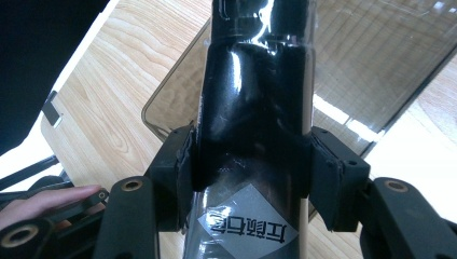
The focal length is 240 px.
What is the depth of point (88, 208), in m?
0.197
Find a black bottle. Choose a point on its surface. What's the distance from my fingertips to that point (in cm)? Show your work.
Where the fingertips would meet: at (246, 142), depth ≈ 11.2 cm
Black bottle: at (249, 177), depth ≈ 7.8 cm
Ahead = object depth - fingertip depth = 7.8 - 11.2 = -3.4 cm
Right of the fingertips ≈ -0.2 cm
Down from the fingertips ≈ 1.0 cm
Total distance = sqrt(ahead^2 + right^2 + down^2) = sqrt((-3.4)^2 + (-0.2)^2 + 1.0^2) = 3.5 cm
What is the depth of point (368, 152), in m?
0.199
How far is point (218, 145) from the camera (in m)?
0.083
